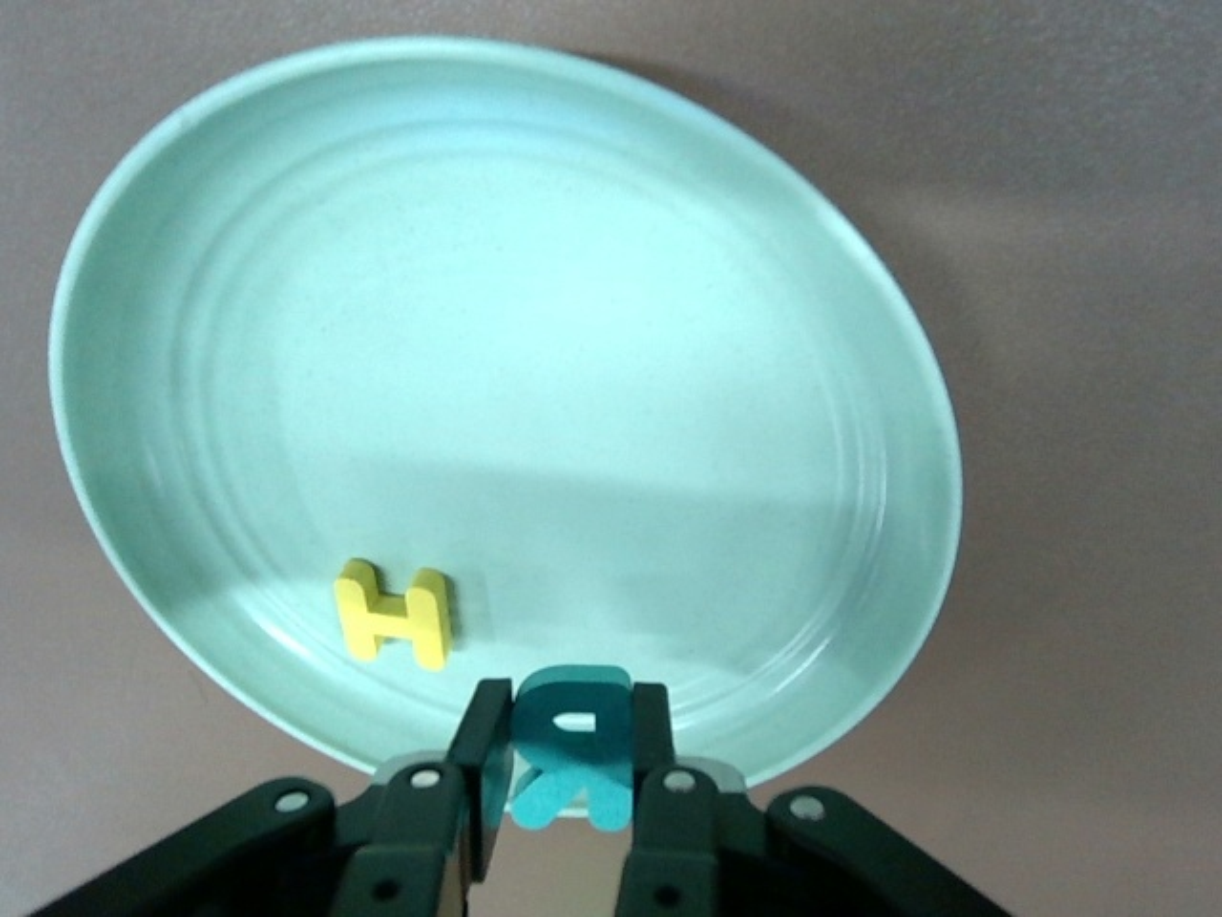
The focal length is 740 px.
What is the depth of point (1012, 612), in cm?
19.5
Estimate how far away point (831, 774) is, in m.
0.24
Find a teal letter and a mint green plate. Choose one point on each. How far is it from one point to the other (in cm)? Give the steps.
Teal letter: pixel (569, 746), depth ≈ 14.7 cm
Mint green plate: pixel (287, 249), depth ≈ 15.7 cm
Difference across the image ≈ 11.9 cm
Depth difference = 15.7 − 14.7 = 1.0 cm
Straight-line distance = √(difference across the image² + depth difference²) = √(11.9² + 1.0²) = 11.9 cm
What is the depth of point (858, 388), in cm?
15.9
